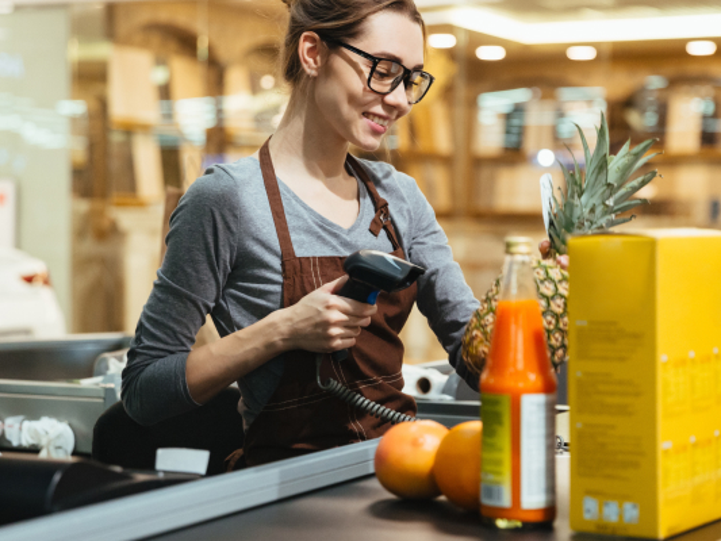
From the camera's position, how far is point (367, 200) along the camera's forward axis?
1695 mm

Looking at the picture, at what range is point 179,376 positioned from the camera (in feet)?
4.87

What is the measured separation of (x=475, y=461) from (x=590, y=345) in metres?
0.17

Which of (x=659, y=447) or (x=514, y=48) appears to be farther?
(x=514, y=48)

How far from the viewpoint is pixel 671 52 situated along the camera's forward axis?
22.6 ft

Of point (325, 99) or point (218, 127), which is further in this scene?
point (218, 127)

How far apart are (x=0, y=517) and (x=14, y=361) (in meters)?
2.67

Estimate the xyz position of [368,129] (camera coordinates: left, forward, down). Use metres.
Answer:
(-0.01, 1.58, -0.23)

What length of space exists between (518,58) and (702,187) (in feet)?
5.44

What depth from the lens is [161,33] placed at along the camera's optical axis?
8299 millimetres

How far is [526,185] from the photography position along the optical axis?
7312 mm

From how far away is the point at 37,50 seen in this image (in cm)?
866

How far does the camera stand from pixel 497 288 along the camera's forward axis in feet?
3.75

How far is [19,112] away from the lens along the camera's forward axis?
28.4 ft

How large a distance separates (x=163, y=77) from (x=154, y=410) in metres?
7.10

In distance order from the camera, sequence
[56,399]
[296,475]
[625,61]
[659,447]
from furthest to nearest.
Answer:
[625,61] → [56,399] → [296,475] → [659,447]

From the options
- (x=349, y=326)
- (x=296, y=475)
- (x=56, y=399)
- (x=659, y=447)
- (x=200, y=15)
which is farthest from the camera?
(x=200, y=15)

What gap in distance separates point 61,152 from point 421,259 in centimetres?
739

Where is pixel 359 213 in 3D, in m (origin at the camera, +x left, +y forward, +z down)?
(0.00, 1.67, -0.10)

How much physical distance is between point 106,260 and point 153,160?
98 centimetres

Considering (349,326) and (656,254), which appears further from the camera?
(349,326)

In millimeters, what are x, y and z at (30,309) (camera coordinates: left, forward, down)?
(1628, 4854, 190)

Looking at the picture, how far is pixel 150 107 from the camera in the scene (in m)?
8.27
